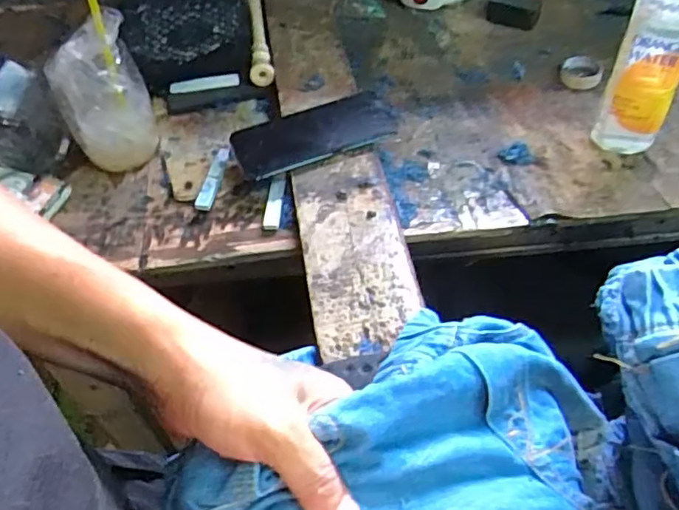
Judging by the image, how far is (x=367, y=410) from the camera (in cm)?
29.8

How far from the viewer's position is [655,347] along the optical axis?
33.4 centimetres

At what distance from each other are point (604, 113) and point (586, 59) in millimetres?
155

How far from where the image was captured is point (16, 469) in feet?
0.705

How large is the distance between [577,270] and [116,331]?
75.2 centimetres

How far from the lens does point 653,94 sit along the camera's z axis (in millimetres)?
570

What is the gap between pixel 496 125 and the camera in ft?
2.223

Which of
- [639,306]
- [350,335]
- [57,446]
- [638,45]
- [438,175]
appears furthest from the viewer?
[438,175]

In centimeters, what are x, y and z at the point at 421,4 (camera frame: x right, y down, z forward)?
(11.6, -35.3, 83.2)

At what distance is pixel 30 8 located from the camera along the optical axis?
921 mm

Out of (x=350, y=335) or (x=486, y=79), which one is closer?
(x=350, y=335)

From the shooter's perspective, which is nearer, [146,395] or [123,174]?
[146,395]

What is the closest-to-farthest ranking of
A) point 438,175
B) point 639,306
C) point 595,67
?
point 639,306 → point 438,175 → point 595,67

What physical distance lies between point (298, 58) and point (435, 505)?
22.22 inches

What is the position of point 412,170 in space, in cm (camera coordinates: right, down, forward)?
(7.8, -9.1, 63.1)

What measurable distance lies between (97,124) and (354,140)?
0.271m

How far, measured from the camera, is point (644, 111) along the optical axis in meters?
0.586

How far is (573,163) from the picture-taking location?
0.628 m

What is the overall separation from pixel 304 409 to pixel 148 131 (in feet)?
1.485

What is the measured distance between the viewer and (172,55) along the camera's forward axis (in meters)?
0.742

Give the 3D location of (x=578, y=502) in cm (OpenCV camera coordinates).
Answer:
(14.7, 15.2, 36.1)

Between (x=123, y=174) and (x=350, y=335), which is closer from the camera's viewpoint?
(x=350, y=335)

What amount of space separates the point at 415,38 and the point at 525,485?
2.015 ft
